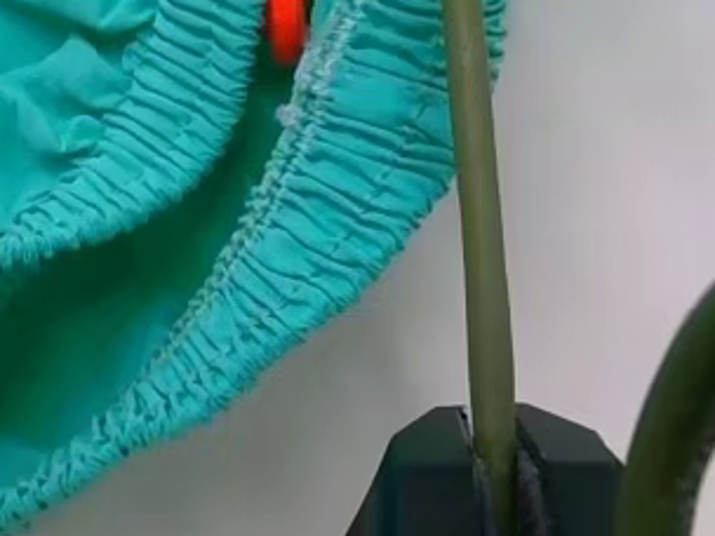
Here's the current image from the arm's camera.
does the spot at pixel (342, 266) sit closer to the lens than the spot at pixel (433, 445) does
Answer: No
Which is more close to camera, the spot at pixel (398, 177) or the spot at pixel (401, 506)?
Answer: spot at pixel (401, 506)
Which one's nearer, the spot at pixel (652, 443) or the spot at pixel (69, 175)?
Answer: spot at pixel (652, 443)
Need depth of the spot at pixel (485, 384) from the camera. Use mm. Leave out the unit.
Answer: 84
